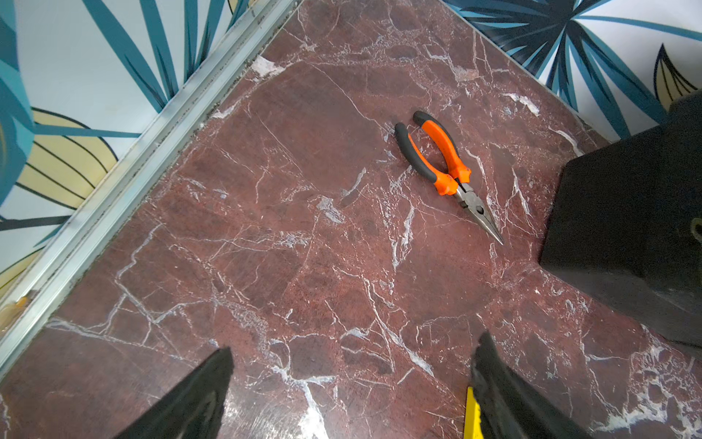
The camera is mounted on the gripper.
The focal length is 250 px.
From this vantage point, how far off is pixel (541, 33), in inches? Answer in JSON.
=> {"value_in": 12.3}
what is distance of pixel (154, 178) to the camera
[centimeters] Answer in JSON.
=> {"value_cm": 22.7}
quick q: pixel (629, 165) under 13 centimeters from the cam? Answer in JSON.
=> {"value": false}
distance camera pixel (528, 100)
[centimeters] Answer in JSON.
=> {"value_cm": 32.4}
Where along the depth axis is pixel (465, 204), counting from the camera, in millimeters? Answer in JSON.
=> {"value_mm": 265}
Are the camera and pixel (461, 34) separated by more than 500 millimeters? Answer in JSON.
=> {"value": false}
